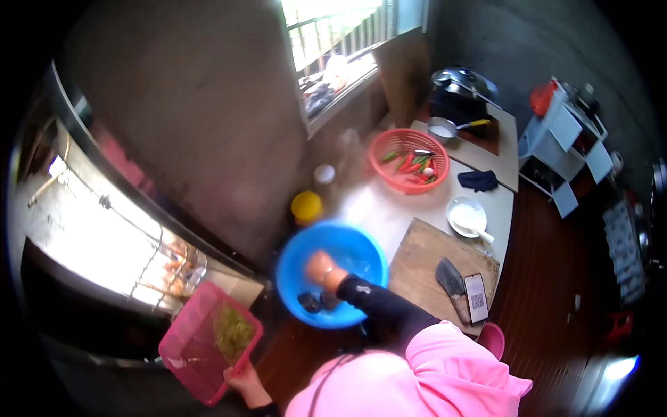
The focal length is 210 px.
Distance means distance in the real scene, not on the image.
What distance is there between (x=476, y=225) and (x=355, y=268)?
1.630 ft

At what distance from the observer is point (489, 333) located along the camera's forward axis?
86.8cm

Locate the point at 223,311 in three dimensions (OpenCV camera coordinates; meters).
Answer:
(-0.337, 0.278, 0.484)

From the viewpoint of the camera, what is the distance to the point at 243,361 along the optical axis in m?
0.380

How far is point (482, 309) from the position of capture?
1.784ft

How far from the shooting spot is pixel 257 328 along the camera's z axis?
1.456 feet

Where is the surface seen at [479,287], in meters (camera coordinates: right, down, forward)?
(0.455, 0.249, 0.575)

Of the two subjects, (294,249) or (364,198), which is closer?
(294,249)

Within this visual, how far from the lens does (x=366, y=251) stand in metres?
0.706

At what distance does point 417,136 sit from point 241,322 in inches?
38.60

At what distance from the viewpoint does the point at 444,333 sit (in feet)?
0.776

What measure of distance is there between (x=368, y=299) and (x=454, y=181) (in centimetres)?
71.4

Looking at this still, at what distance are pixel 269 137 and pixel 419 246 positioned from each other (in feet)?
1.848

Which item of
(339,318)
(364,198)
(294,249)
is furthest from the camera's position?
(364,198)

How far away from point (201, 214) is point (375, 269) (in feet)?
1.738

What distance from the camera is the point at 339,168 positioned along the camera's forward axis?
0.837 meters

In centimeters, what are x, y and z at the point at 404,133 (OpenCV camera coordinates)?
(27.7, -35.7, 89.4)

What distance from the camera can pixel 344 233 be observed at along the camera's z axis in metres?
0.717

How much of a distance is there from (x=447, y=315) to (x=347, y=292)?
382 mm

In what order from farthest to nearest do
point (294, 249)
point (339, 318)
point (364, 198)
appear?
1. point (364, 198)
2. point (294, 249)
3. point (339, 318)

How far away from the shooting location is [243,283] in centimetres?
145.4
